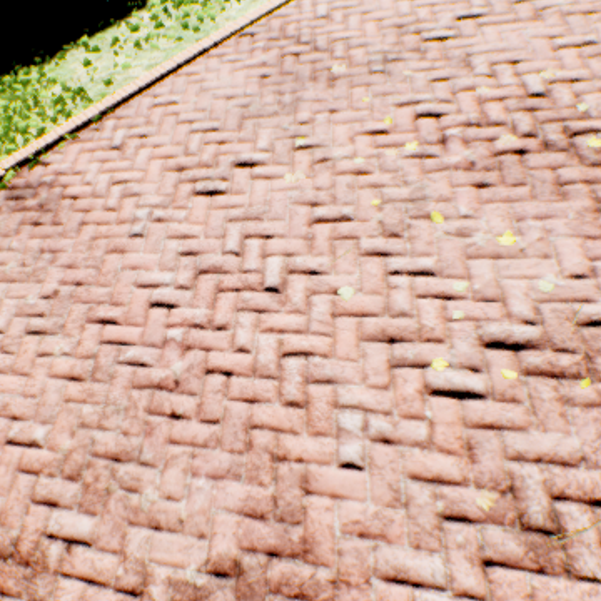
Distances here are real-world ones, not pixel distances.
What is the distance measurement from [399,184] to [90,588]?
11.0 feet

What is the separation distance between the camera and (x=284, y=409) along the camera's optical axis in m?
3.18

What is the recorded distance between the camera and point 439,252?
3.74 meters

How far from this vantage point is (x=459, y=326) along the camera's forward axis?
338cm

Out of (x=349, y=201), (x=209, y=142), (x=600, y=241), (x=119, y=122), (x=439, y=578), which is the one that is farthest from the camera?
(x=119, y=122)

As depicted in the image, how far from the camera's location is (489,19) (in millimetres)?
5355

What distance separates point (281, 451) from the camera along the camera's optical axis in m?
3.02

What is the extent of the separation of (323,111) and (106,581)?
13.2 feet

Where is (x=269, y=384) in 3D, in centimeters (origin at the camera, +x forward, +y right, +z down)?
(329, -21, 52)

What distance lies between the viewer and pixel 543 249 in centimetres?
365

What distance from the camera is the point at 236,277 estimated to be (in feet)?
12.6

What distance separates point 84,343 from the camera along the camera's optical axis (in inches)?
144

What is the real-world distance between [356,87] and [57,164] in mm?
2947

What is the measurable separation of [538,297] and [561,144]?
1.40 m

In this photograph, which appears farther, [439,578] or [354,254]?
[354,254]

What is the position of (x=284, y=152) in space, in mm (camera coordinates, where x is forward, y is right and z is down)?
(4596, -166, -1255)

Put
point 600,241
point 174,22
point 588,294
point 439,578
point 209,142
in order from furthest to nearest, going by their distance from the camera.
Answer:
point 174,22 → point 209,142 → point 600,241 → point 588,294 → point 439,578

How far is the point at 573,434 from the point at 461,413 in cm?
51

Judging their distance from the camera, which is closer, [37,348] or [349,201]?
[37,348]

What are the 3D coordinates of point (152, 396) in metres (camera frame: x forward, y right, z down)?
(3.33, -0.96, 0.62)

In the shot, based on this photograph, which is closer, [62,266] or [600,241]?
[600,241]

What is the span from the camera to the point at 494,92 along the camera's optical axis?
466 cm

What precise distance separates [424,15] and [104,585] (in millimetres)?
5636
